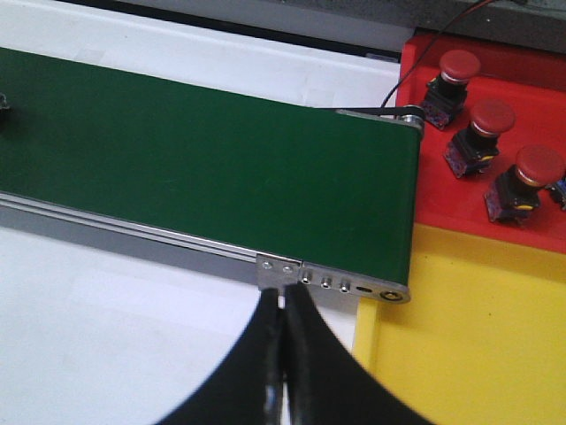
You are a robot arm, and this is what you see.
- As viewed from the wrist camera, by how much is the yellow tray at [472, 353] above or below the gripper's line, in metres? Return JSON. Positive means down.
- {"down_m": 0.163}
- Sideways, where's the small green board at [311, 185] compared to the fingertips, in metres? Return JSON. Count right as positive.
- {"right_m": 0.021}
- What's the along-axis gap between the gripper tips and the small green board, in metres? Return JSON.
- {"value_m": 0.235}
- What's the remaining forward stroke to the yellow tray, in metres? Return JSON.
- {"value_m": 0.187}
